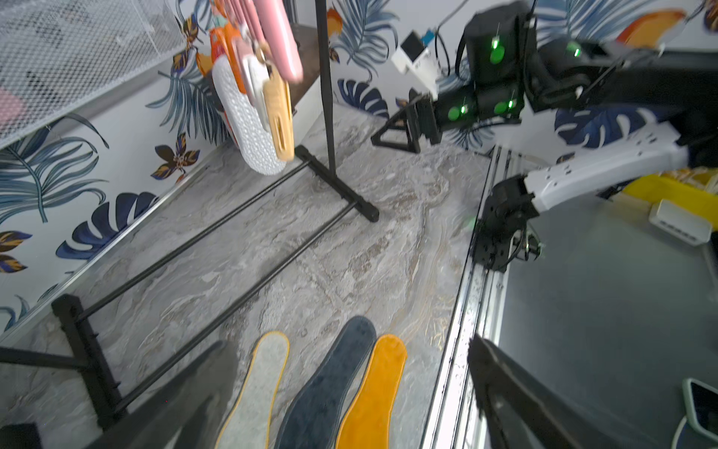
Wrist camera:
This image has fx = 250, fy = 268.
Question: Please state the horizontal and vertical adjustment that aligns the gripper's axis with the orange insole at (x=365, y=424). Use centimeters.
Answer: It's 1.8 centimeters to the right and 38.2 centimeters down.

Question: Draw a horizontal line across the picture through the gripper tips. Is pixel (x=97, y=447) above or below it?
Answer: Pixel (x=97, y=447) appears below the gripper tips in the picture.

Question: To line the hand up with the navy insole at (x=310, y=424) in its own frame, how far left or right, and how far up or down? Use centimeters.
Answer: To line the gripper up with the navy insole at (x=310, y=424) in its own frame, it should move 6.9 centimeters to the left and 37.9 centimeters down.

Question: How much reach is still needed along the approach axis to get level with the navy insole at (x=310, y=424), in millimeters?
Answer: It's 153 millimeters.

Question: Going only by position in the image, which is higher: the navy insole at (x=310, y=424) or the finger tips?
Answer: In the image, the finger tips appear higher than the navy insole at (x=310, y=424).

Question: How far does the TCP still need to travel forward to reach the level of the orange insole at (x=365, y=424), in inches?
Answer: 6.1 inches more.

